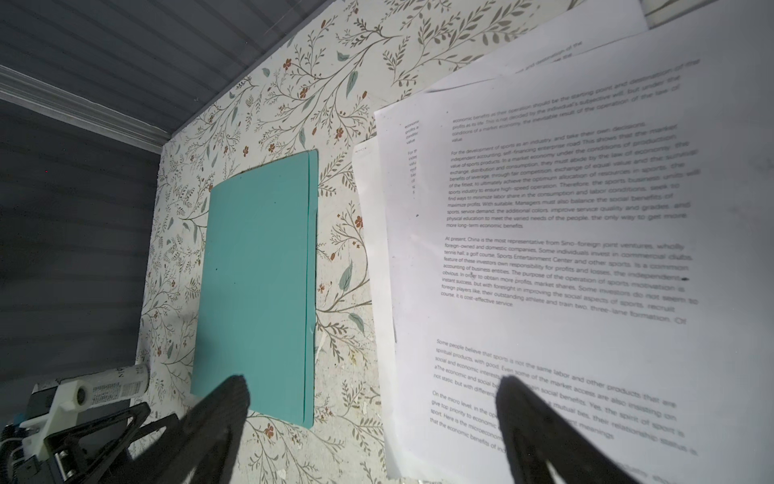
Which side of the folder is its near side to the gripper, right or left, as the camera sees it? right
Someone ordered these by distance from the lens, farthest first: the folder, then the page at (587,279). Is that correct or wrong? correct
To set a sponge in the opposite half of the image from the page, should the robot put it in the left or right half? left
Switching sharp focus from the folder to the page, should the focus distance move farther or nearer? nearer
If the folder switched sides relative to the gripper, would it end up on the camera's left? no
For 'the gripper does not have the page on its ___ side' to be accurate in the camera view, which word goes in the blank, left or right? left
